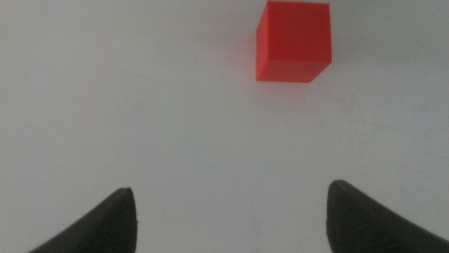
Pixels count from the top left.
| the red cube @ [292, 40] L/R of the fingertips | Right. |
| required vertical TCP shift to the red cube @ [292, 40], wrist frame | Up by 42 millimetres. |
| forward reach from fingertips to the red cube @ [292, 40] | 142 millimetres. |
